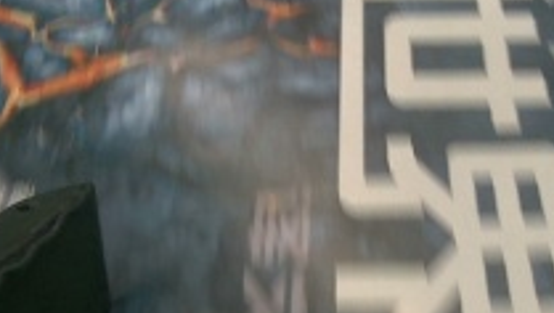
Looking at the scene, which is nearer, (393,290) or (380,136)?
(393,290)

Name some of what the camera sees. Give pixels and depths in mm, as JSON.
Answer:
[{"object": "magazine", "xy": [234, 120], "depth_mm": 105}]

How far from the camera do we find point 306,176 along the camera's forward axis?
0.108 m

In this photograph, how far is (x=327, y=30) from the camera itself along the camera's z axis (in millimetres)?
118

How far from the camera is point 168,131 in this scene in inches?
4.15

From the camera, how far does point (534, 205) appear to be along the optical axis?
8.9cm

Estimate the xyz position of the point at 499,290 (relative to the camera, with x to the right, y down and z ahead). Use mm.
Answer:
(33, 20, 83)

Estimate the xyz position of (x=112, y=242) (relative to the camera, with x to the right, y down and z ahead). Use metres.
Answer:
(-0.026, 0.014, 0.096)

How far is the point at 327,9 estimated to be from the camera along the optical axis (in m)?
0.122

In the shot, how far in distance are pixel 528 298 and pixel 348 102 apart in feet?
0.169

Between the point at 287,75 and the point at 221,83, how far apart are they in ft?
0.041

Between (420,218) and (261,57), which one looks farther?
(261,57)

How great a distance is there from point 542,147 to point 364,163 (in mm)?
30

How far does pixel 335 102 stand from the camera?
116 millimetres

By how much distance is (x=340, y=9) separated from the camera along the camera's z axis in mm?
123

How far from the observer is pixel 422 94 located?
114 mm

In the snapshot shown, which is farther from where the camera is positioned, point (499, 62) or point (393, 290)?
point (499, 62)

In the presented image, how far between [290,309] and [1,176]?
57 millimetres
